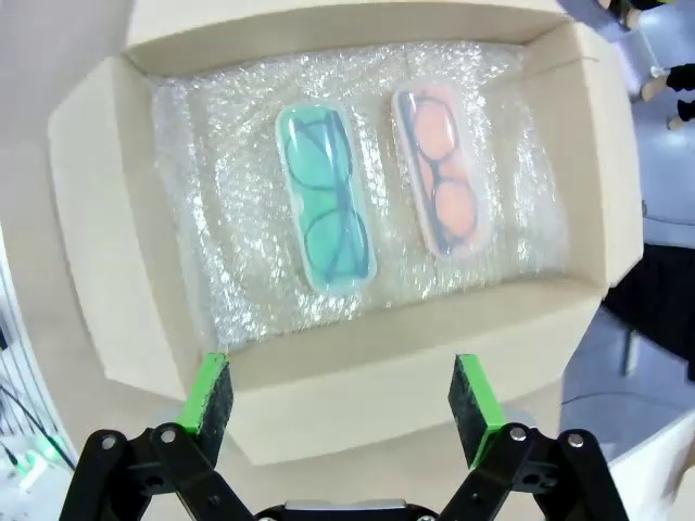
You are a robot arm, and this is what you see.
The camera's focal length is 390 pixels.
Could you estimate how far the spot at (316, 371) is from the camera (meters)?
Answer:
0.282
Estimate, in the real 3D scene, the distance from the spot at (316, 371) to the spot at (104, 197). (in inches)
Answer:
7.7
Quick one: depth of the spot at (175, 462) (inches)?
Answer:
3.2
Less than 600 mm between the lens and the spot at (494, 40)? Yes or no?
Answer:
yes
